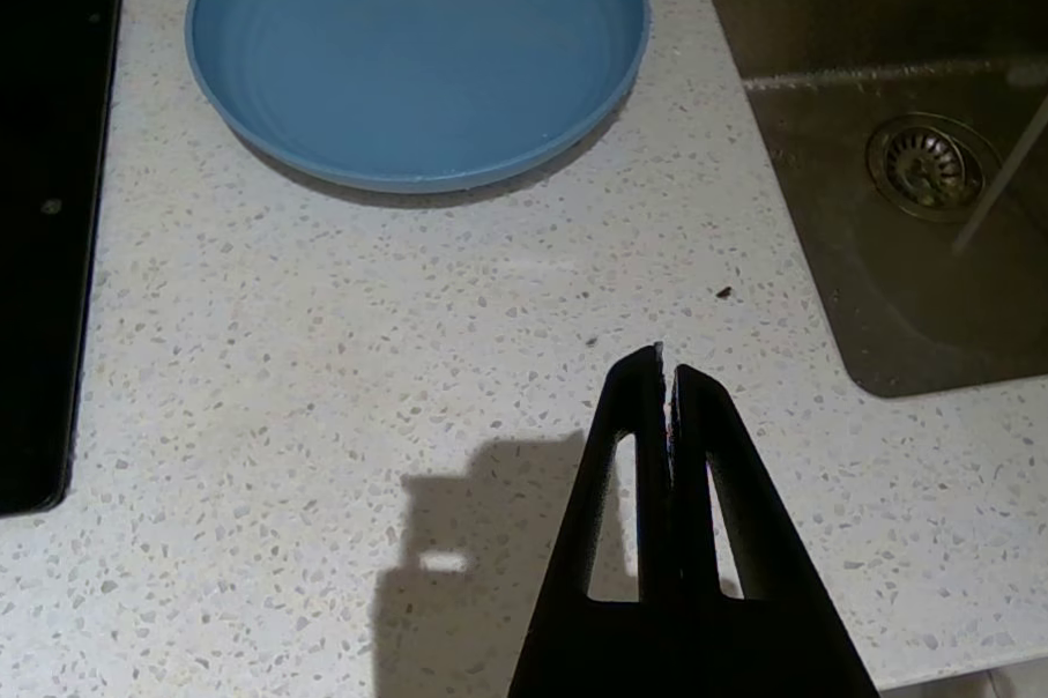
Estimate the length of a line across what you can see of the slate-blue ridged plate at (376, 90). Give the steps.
Actual size ≈ 17.4 cm
Edge pixels: (201, 90), (631, 90)
Apparent size = 631 − 201 = 430 px
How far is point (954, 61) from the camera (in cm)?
65.2
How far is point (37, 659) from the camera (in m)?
0.240
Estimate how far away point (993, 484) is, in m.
0.279
